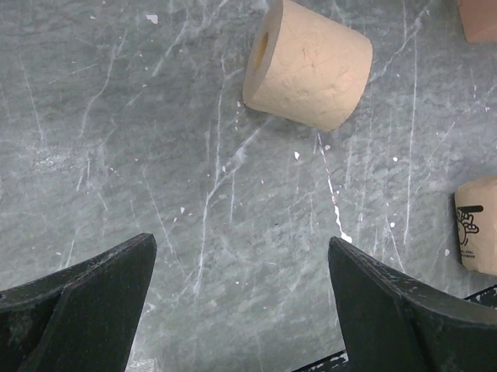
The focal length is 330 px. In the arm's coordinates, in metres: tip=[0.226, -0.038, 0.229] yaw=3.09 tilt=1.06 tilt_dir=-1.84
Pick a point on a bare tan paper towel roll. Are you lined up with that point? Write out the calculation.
Bare tan paper towel roll: pixel (309, 62)
Spot straight below the gripper: (185, 249)
Offset right in the picture ≈ 0.102 m
Offset up in the picture ≈ 0.181 m
Picture right, in the arm's axes = (cos(yaw), sin(yaw)) = (cos(3.09), sin(3.09)) = (-0.999, 0.052)
Picture up, in the arm's axes = (-sin(yaw), cos(yaw)) = (-0.052, -0.999)
Move = offset right × picture right + offset up × picture up = 0.102 × (-0.999, 0.052) + 0.181 × (-0.052, -0.999) = (-0.111, -0.176) m
Target = tip + move = (0.226, -0.038) + (-0.111, -0.176) = (0.115, -0.214) m
Distance to move = √((-0.111)² + (-0.176)²) = 0.208 m
Lined up (within 0.02 m)? 0.208 ≥ 0.02, so no
